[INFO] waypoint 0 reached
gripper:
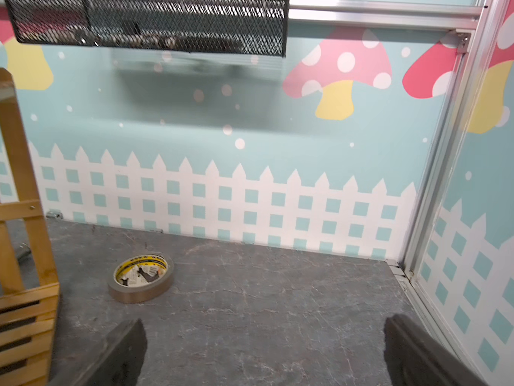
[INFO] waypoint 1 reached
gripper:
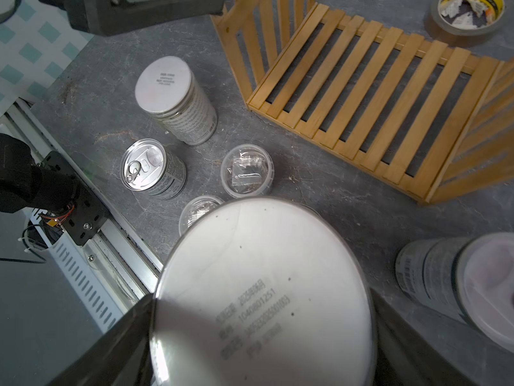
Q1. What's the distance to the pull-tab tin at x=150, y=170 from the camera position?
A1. The depth of the pull-tab tin at x=150, y=170 is 309 mm.

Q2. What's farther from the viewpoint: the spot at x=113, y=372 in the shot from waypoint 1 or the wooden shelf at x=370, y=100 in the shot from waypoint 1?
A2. Comparing the spot at x=113, y=372 in the shot from waypoint 1 with the wooden shelf at x=370, y=100 in the shot from waypoint 1, the object at greater depth is the wooden shelf at x=370, y=100 in the shot from waypoint 1.

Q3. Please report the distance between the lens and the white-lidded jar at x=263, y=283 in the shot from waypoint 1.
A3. The image puts the white-lidded jar at x=263, y=283 in the shot from waypoint 1 at a depth of 89 mm.

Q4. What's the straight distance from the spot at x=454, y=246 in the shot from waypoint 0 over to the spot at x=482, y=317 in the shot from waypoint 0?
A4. The vector from the spot at x=454, y=246 in the shot from waypoint 0 to the spot at x=482, y=317 in the shot from waypoint 0 has a length of 112 mm.

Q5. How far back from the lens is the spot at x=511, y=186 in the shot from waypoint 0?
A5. The distance between the lens and the spot at x=511, y=186 in the shot from waypoint 0 is 337 mm.

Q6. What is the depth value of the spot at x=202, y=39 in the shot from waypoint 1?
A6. The spot at x=202, y=39 in the shot from waypoint 1 is at a depth of 426 mm.

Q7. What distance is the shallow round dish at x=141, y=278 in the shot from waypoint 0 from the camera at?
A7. The scene depth at the shallow round dish at x=141, y=278 in the shot from waypoint 0 is 421 mm.

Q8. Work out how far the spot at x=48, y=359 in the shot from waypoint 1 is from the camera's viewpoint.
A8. The spot at x=48, y=359 in the shot from waypoint 1 appears at a camera distance of 334 mm.

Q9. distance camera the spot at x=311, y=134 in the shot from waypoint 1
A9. The spot at x=311, y=134 in the shot from waypoint 1 lies at roughly 316 mm from the camera.

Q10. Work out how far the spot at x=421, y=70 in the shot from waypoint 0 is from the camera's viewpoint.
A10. The spot at x=421, y=70 in the shot from waypoint 0 appears at a camera distance of 467 mm.

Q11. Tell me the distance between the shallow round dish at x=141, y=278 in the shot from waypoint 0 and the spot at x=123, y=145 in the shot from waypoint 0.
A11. distance from the shallow round dish at x=141, y=278 in the shot from waypoint 0 to the spot at x=123, y=145 in the shot from waypoint 0 is roughly 297 mm

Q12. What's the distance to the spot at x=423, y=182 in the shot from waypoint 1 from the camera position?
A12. The distance from the camera to the spot at x=423, y=182 in the shot from waypoint 1 is 272 mm.

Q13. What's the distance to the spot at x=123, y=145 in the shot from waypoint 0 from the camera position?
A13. The estimated depth of the spot at x=123, y=145 in the shot from waypoint 0 from the camera is 575 mm.

